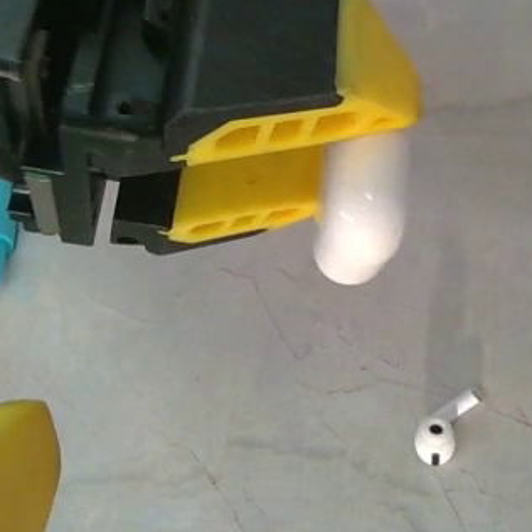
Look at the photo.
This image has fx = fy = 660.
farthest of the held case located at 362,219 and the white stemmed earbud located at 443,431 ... white stemmed earbud
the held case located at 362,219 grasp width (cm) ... 2
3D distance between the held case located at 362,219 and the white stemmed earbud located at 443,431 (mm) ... 115
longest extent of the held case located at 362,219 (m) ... 0.04
